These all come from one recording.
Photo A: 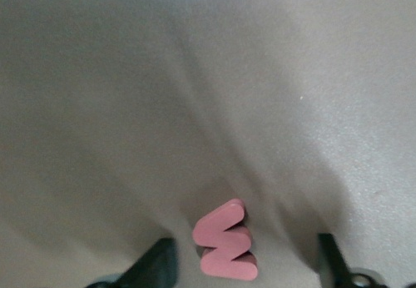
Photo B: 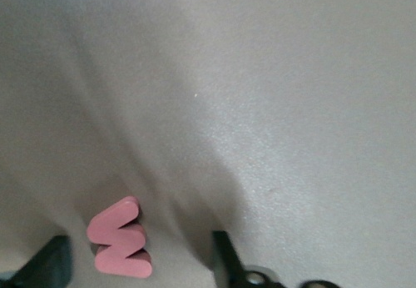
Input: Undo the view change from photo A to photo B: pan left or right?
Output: Left
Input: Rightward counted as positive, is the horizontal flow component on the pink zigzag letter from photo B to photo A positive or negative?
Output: Positive
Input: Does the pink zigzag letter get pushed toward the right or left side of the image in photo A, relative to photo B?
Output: Right
